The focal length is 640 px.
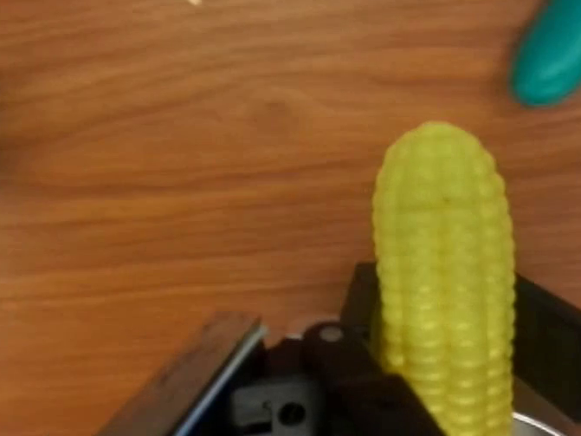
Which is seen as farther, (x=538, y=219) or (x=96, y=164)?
(x=96, y=164)

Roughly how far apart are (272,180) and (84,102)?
8.1 centimetres

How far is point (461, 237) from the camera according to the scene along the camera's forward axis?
0.132 metres

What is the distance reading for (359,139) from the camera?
0.801 ft

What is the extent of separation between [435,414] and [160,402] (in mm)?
43

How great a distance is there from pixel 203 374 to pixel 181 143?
162mm

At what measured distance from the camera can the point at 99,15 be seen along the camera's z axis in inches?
9.74

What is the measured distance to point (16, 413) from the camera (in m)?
0.314

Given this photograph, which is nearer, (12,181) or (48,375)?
(12,181)

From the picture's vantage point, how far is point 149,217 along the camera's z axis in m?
0.270

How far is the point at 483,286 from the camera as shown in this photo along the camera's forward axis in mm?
133

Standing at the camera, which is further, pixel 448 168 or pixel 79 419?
pixel 79 419

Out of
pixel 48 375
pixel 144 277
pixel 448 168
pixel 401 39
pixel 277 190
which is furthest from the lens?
pixel 48 375

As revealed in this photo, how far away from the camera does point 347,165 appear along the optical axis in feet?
0.815

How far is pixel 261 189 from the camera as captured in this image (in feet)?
0.845

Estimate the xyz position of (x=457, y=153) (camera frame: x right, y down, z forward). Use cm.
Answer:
(3.6, -1.4, 13.6)

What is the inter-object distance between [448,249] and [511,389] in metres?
0.034

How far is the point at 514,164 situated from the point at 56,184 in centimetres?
18.6

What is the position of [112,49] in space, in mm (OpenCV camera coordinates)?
(-68, -64, 250)

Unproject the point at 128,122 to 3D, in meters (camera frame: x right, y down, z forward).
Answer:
(-0.064, -0.038, 0.258)

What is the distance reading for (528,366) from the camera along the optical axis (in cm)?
13.2

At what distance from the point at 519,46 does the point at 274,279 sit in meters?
0.132

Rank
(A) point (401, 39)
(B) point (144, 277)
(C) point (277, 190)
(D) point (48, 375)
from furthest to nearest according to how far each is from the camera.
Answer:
1. (D) point (48, 375)
2. (B) point (144, 277)
3. (C) point (277, 190)
4. (A) point (401, 39)
